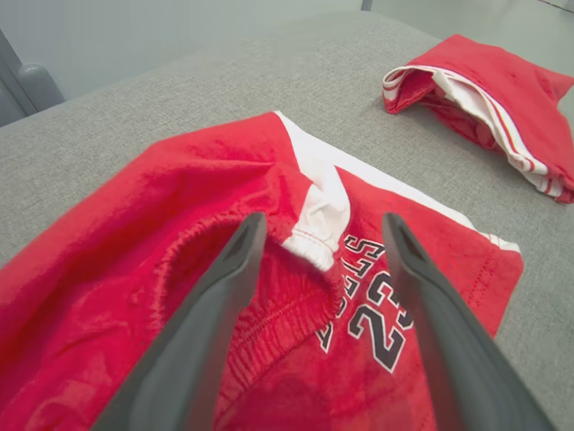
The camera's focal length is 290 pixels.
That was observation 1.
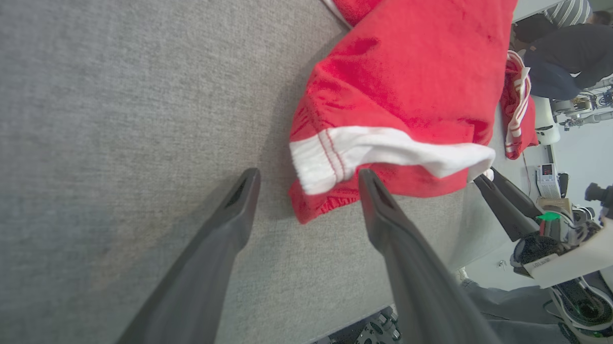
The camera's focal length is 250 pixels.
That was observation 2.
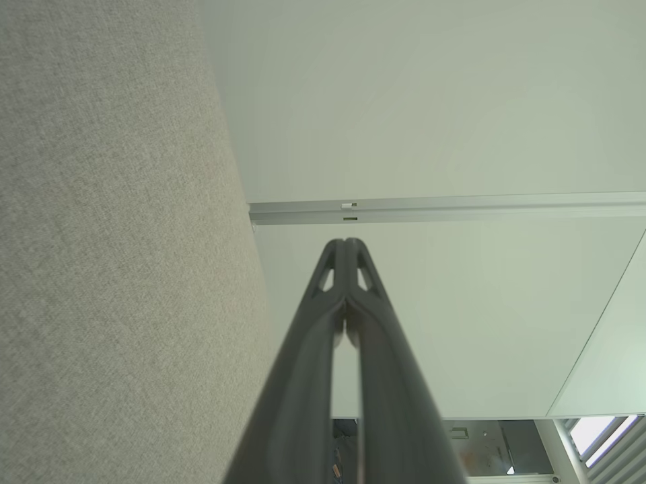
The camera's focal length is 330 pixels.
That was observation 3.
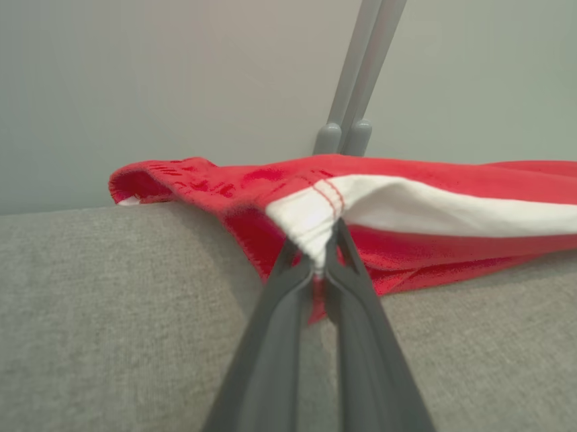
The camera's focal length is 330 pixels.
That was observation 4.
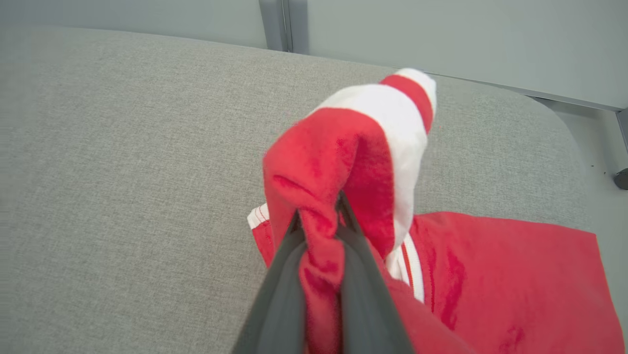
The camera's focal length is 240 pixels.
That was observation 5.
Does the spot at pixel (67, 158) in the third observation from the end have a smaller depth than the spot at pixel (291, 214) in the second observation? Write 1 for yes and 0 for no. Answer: 0
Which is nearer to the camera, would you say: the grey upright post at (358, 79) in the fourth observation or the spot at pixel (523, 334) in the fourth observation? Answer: The spot at pixel (523, 334) in the fourth observation.
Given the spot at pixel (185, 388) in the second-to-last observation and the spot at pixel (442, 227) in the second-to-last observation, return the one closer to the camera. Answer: The spot at pixel (185, 388) in the second-to-last observation.
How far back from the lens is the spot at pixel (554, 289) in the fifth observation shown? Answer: 17.9 centimeters.
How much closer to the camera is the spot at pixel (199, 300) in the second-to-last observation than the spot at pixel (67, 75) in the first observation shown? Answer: 37.4 centimeters.
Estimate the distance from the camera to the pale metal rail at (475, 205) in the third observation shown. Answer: 72.5 centimeters.
